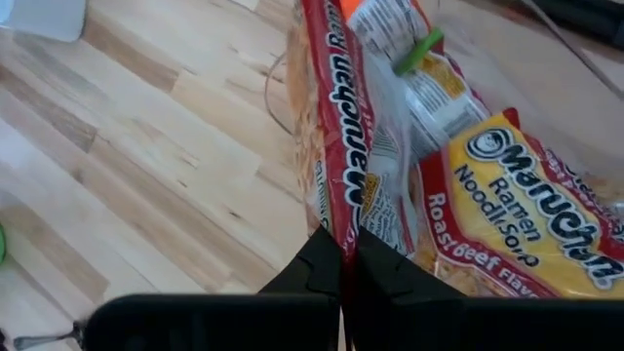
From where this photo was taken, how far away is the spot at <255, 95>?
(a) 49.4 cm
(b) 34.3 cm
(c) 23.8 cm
b
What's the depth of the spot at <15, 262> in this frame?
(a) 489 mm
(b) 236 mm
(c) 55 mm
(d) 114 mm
a
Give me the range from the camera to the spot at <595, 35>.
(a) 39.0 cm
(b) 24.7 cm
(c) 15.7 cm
b
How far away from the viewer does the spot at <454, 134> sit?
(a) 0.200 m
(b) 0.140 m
a
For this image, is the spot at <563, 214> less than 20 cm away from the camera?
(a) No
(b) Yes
b
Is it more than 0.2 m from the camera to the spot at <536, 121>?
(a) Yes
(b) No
a
